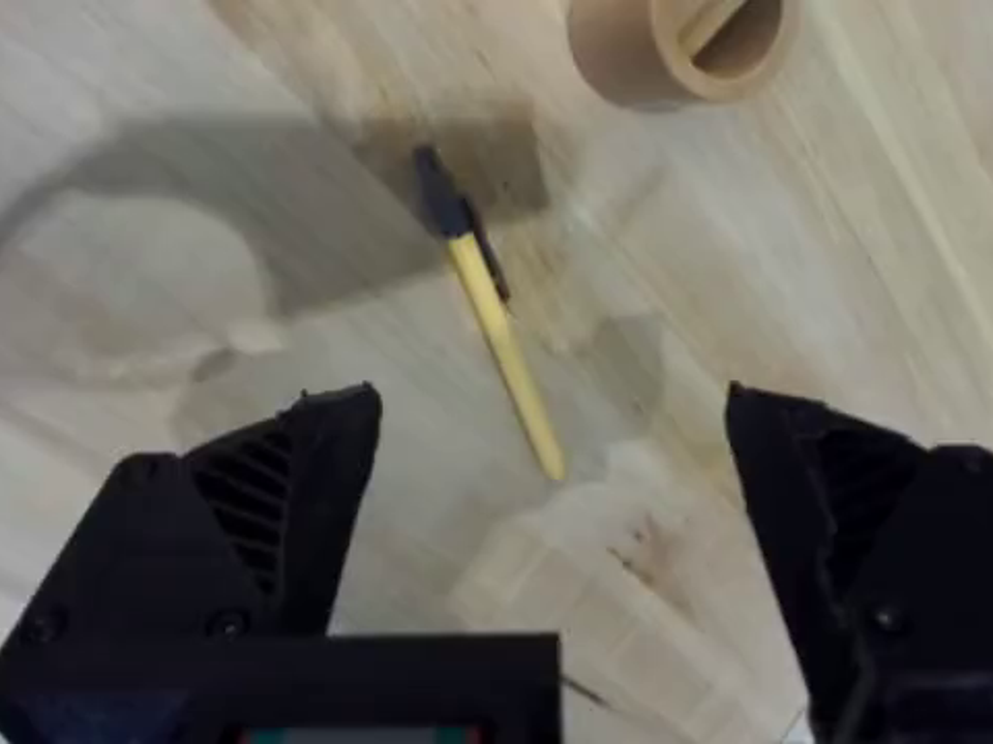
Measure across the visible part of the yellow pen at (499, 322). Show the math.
Real size ≈ 14.1 cm
Edge pixels: (421, 147), (564, 468)
Apparent size = √((564 - 421)² + (468 - 147)²) = 351 px
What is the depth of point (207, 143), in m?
0.239
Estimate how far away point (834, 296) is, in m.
0.369
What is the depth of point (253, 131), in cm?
24.4
